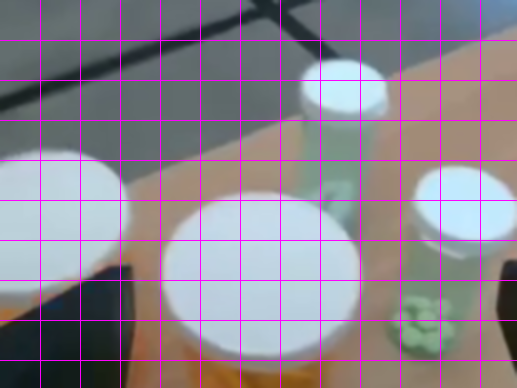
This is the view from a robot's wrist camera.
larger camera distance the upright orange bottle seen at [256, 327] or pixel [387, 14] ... Pixel [387, 14].
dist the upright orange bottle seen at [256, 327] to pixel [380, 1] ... 2.16 metres.
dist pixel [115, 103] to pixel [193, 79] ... 0.24 metres.
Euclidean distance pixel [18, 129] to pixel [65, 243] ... 1.66 metres.
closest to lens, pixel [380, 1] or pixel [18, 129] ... Pixel [18, 129].
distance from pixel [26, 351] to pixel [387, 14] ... 2.15 metres.
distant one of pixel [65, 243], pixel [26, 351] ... Pixel [65, 243].
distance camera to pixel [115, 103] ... 1.76 metres.
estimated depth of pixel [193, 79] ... 1.84 metres.
